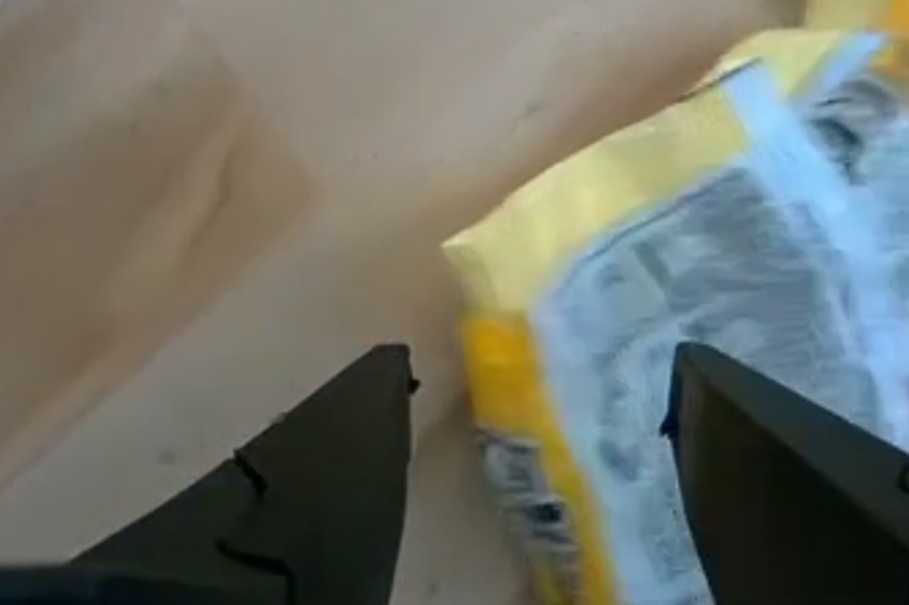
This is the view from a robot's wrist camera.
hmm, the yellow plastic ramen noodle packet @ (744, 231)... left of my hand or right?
right
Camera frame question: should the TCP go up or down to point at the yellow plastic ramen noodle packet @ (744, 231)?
up
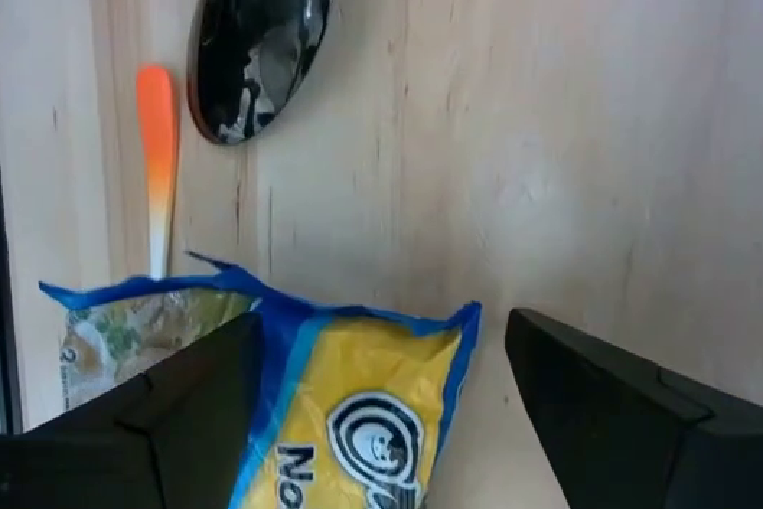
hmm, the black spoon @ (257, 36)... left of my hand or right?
left
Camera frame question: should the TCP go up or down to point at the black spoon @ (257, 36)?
up
